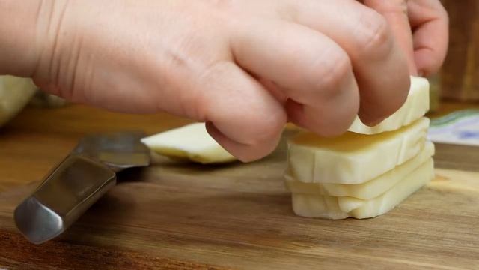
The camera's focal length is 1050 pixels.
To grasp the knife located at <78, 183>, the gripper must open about 0.021 m.
